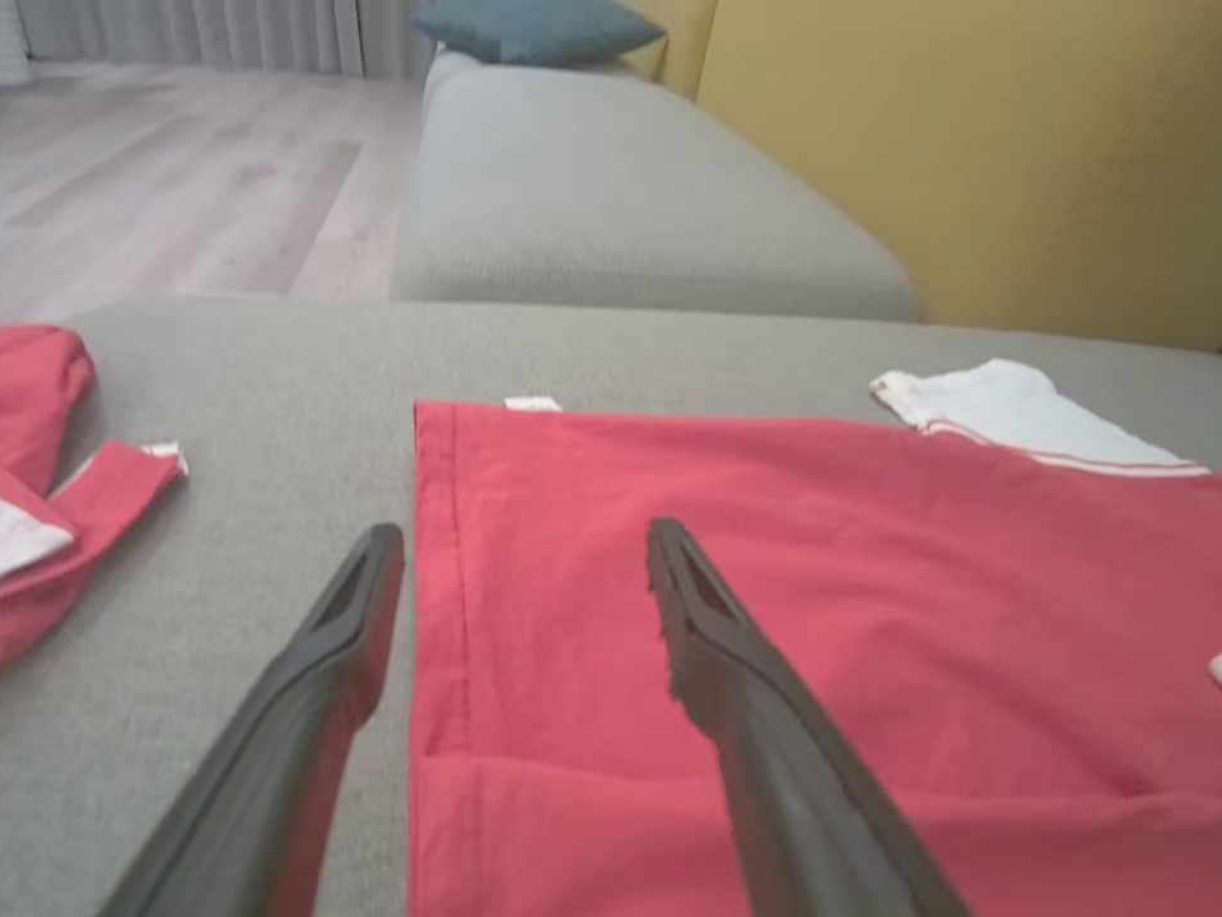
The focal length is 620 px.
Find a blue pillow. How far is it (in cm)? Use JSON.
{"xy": [530, 33], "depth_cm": 141.0}
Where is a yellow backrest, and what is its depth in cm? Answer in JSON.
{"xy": [1073, 148], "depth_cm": 53.5}
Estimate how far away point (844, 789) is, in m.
0.060
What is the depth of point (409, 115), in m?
2.518
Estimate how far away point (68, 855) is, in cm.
16.8
